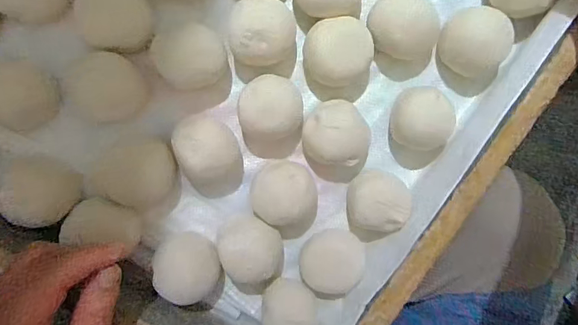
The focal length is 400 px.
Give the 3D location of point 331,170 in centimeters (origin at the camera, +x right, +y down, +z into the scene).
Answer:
(3.7, 0.7, 33.7)

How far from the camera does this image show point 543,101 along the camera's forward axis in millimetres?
300

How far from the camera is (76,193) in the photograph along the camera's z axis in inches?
12.27

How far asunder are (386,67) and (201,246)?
0.715ft

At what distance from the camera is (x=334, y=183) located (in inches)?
13.92

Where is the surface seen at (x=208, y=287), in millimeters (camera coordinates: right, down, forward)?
(-64, 101, 322)

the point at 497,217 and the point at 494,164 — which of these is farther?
the point at 497,217

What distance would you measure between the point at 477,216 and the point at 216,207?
26.3 centimetres

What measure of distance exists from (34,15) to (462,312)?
457 millimetres

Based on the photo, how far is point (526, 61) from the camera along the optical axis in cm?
30.3

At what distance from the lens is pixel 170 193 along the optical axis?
336 mm

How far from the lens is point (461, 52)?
31.7 cm

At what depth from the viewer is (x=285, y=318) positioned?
337 millimetres

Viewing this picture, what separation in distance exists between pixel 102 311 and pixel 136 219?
0.091m

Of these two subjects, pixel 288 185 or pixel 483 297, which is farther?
pixel 483 297

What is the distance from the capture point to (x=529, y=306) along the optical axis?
14.37 inches

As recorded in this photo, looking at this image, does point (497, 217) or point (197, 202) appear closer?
point (197, 202)

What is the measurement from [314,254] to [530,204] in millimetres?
211

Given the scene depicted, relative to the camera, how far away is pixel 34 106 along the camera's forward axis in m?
0.310

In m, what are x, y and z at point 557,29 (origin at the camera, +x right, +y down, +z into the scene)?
(0.201, -0.100, 0.294)

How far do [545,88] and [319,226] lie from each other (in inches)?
8.36
